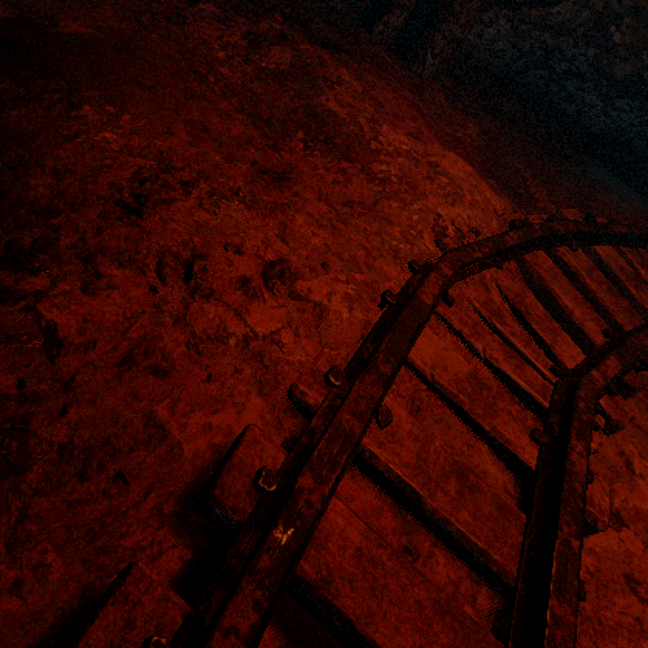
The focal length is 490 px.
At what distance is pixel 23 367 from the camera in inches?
48.4

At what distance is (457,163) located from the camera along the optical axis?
2841 millimetres

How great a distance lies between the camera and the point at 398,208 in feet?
7.65

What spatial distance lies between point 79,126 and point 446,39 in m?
3.15

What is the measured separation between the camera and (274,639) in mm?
1302

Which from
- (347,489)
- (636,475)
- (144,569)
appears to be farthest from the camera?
(636,475)

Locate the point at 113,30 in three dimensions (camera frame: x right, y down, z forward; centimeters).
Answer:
(-93, -129, 196)

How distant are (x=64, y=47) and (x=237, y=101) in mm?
809

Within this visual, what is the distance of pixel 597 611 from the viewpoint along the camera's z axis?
1799 millimetres

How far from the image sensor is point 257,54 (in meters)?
2.59

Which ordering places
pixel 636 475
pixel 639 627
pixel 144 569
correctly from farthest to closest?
1. pixel 636 475
2. pixel 639 627
3. pixel 144 569

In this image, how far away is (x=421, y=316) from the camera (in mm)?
1860

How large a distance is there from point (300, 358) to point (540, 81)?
4.87m

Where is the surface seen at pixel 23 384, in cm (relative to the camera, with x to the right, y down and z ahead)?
(-77, 15, 123)

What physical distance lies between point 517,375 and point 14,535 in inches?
70.2

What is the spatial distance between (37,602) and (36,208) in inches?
40.3

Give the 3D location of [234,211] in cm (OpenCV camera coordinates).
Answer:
(-32, -40, 170)

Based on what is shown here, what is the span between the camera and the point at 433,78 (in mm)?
3964

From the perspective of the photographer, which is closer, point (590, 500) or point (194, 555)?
point (194, 555)

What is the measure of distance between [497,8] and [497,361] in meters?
3.76

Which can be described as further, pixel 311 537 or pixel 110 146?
pixel 110 146

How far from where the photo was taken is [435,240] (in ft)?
7.57

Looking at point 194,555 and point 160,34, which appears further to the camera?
point 160,34
